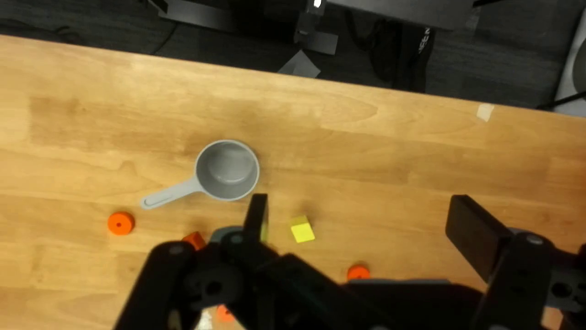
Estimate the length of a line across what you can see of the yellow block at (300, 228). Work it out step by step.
True span ~ 4.0 cm
Edge pixels: (296, 217), (306, 241)
Span in pixels = sqrt((306 - 296)**2 + (241 - 217)**2) = 26 px
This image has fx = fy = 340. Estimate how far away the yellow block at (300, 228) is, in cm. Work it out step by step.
Depth = focal length * true span / span in pixels = 340 * 4.0 / 26 = 52.3 cm
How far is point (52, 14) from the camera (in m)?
1.08
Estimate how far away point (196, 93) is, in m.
0.48
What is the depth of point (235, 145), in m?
0.50
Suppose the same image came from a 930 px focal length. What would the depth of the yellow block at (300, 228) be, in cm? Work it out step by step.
Depth = focal length * true span / span in pixels = 930 * 4.0 / 26 = 143.1 cm
